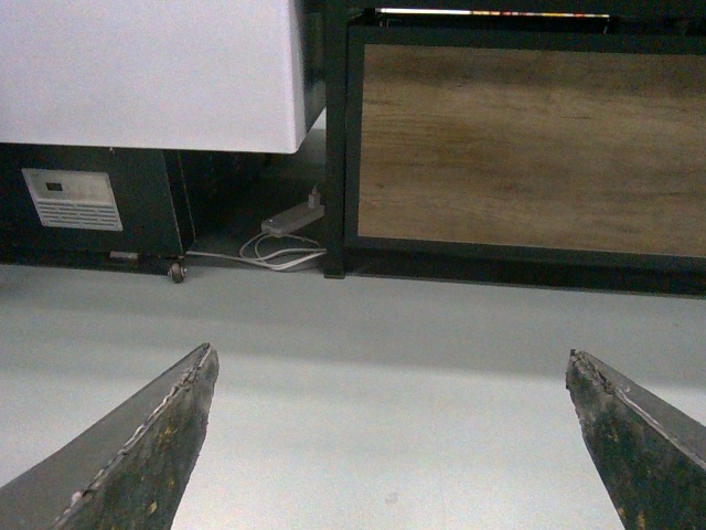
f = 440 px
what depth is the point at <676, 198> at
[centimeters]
Close to 91.7 centimetres.
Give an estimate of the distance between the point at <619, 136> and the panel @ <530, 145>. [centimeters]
Roughly 17.1 centimetres in a straight line.
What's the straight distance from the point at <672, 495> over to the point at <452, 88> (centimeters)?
Close to 87.8 centimetres.
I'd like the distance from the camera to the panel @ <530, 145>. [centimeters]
About 88.8 centimetres.
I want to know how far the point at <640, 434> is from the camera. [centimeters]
Estimated at 7.7 centimetres.
